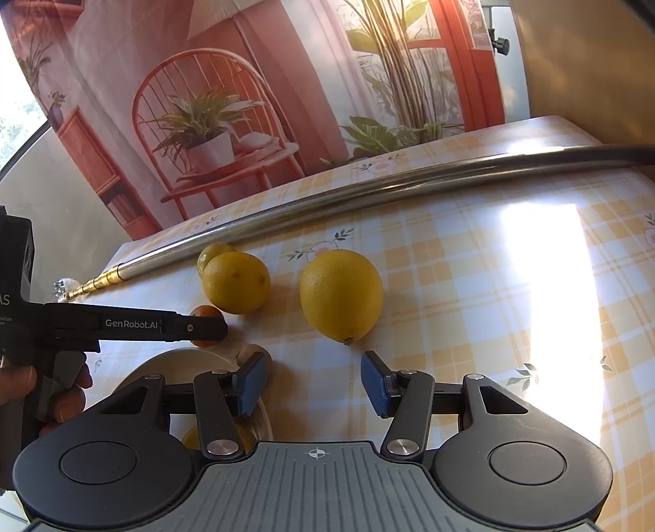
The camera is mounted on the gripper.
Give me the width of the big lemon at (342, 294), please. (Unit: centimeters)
5.7 centimetres
